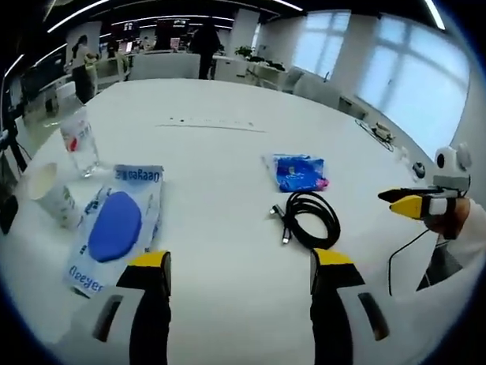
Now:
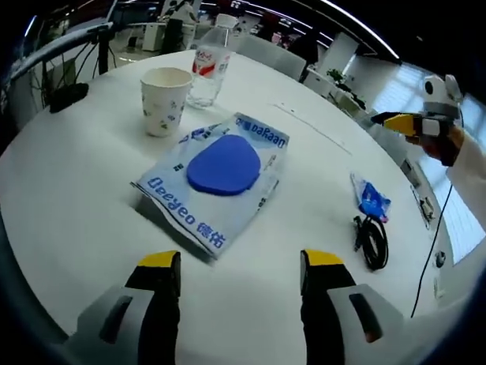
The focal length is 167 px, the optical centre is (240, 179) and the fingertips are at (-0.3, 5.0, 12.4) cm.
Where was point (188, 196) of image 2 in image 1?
[95, 270]
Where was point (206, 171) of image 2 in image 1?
[101, 241]
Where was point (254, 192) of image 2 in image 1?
[140, 243]
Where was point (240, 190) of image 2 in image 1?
[129, 246]
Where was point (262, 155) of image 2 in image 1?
[141, 200]
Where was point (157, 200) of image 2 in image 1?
[77, 285]
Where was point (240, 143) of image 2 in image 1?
[120, 198]
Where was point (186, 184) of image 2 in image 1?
[92, 260]
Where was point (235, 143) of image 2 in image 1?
[117, 200]
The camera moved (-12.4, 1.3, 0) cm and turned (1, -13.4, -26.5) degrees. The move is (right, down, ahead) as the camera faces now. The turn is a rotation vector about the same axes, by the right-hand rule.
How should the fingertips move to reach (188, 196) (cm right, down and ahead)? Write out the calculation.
In image 1: (95, 270)
Lens distortion: too large to triangulate
Depth by eye: about 16.4 cm
Right of the camera: about -5.4 cm
Down from the camera: about 1.8 cm
Offset = (right, down, depth) - fingertips = (-5.4, 1.8, 16.4) - (-0.3, 5.0, 12.4) = (-5.1, -3.2, 4.0) cm
Between the fingers? no
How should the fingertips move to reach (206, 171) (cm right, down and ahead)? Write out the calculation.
In image 1: (101, 241)
Lens distortion: too large to triangulate
Depth by eye: about 18.6 cm
Right of the camera = (x - centre x) * depth / focal length = (206 - 240) * 18.6 / 167 = -3.8 cm
Down from the camera = (y - centre y) * depth / focal length = (171 - 179) * 18.6 / 167 = -0.9 cm
Offset = (right, down, depth) - fingertips = (-3.8, -0.9, 18.6) - (-0.3, 5.0, 12.4) = (-3.5, -5.9, 6.2) cm
Between the fingers? no
